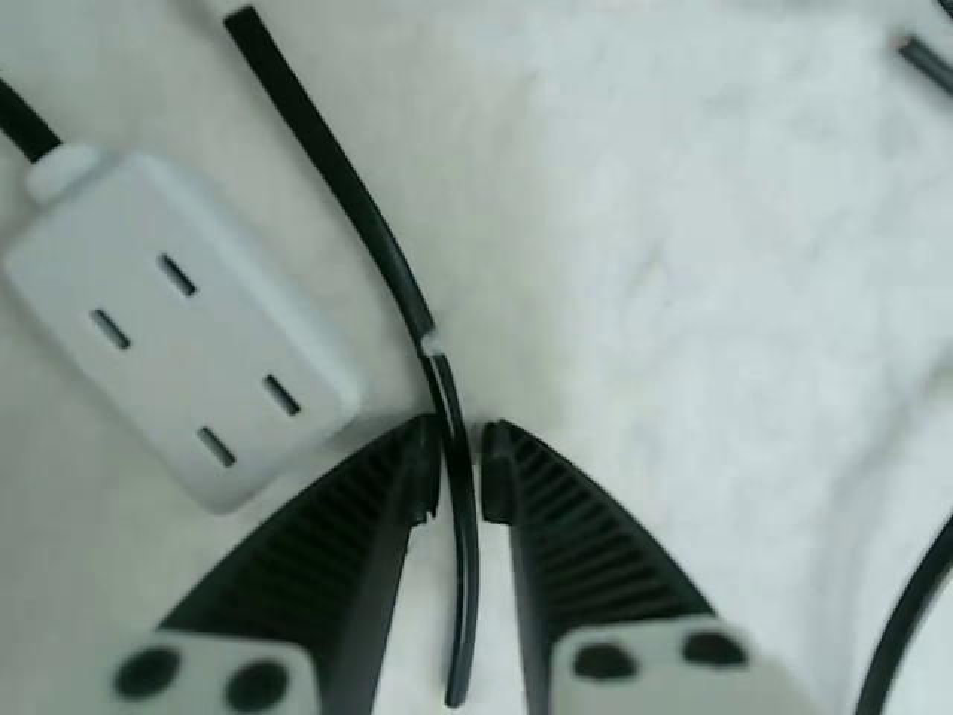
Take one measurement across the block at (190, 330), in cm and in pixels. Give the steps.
Real span ~ 6.8 cm
Edge pixels: (40, 156), (300, 458)
Apparent span = sqrt((300 - 40)**2 + (458 - 156)**2) = 399 px
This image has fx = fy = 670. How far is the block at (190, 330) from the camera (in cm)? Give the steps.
Depth = focal length * real span / apparent span = 670 * 6.8 / 399 = 11.4 cm
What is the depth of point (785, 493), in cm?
14.1
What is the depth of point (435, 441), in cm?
13.0
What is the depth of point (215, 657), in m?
0.075
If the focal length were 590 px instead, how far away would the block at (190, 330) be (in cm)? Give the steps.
Depth = focal length * real span / apparent span = 590 * 6.8 / 399 = 10.1 cm
